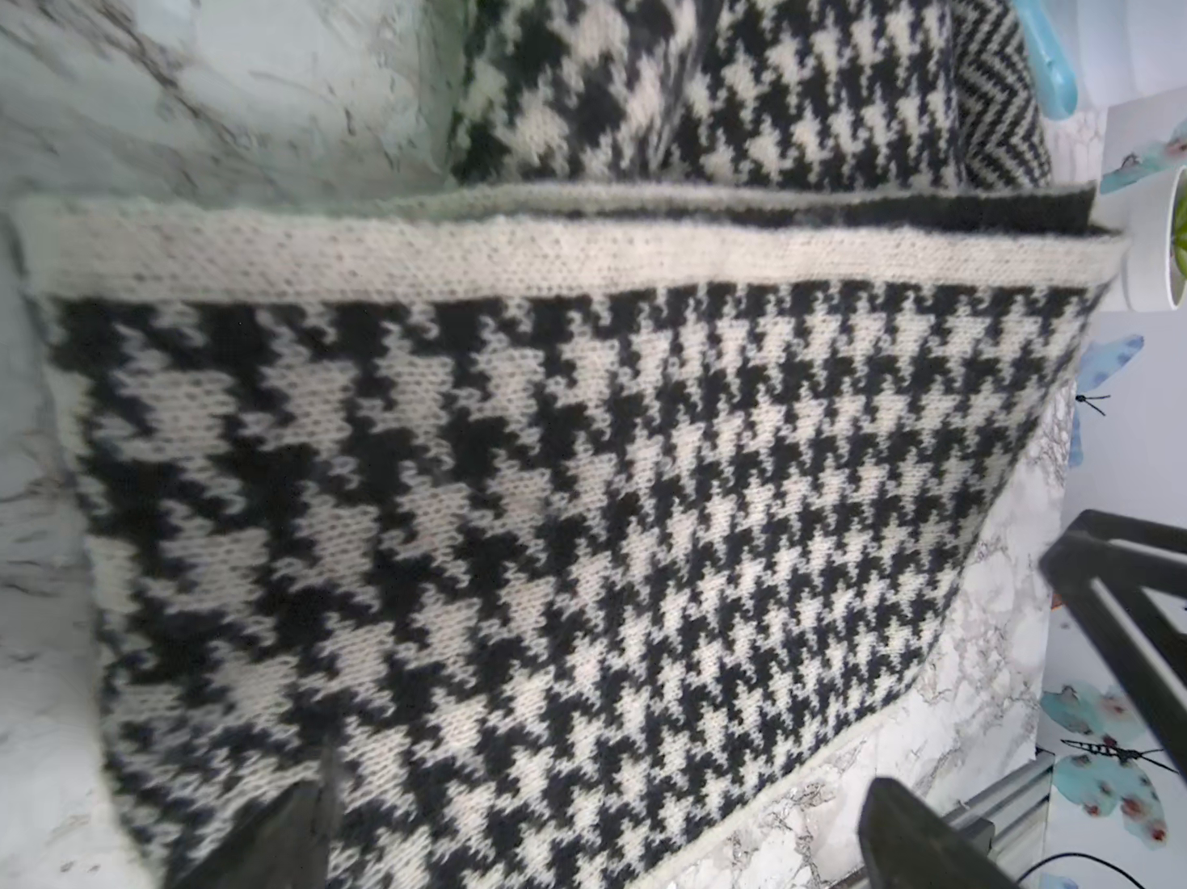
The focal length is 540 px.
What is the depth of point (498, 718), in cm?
15.6
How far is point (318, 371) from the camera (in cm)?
11.2
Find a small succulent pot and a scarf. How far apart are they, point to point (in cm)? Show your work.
Small succulent pot: at (1180, 235), depth: about 38.2 cm
Scarf: at (556, 502), depth: about 14.8 cm
Offset in the image plane: about 46.2 cm
Depth offset = 38.2 - 14.8 = 23.4 cm
Total distance = sqrt(offset in the image plane^2 + depth offset^2) = sqrt(46.2^2 + 23.4^2) = 51.8 cm
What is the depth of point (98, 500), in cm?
10.2
